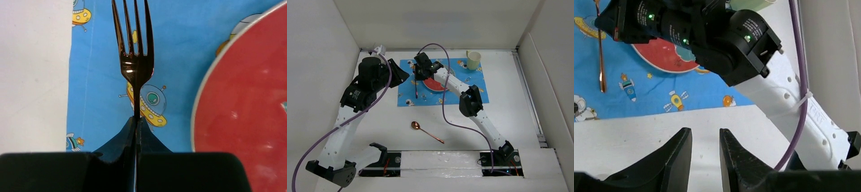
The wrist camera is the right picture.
<question>lateral delta fingertips to the plate at <667, 59></question>
<answer>Left: 90 mm</answer>
<question>Teleop check — nudging the hand 670 mm forward, would it still be short of the plate at <667, 59>?</question>
<answer>No</answer>
